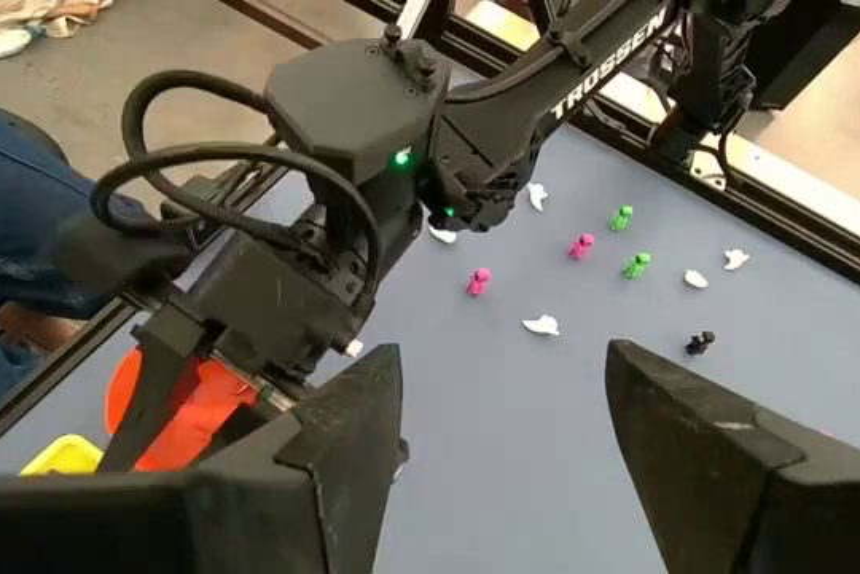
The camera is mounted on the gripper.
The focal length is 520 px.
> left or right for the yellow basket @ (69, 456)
The lateral correction needed for the yellow basket @ (69, 456) is to the left.
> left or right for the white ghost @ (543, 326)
The lateral correction needed for the white ghost @ (543, 326) is to the right.
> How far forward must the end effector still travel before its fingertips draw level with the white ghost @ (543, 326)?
In the pointing direction, the distance still to close between the jaws and the white ghost @ (543, 326) is 357 millimeters.
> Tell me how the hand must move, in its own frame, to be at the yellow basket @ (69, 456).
In gripper coordinates, the offset from the fingertips to the yellow basket @ (69, 456) is 234 millimeters left, 143 millimeters down and 149 millimeters forward.
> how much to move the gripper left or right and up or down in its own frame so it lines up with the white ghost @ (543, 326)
The sideways and vertical offset from the gripper's axis to the white ghost @ (543, 326) is 76 millimeters right and 156 millimeters down.
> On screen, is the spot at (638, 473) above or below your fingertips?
In the shot, the spot at (638, 473) is below the fingertips.
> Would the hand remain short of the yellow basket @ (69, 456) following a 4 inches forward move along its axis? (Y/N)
Y
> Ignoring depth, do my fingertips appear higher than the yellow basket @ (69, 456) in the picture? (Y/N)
Y.
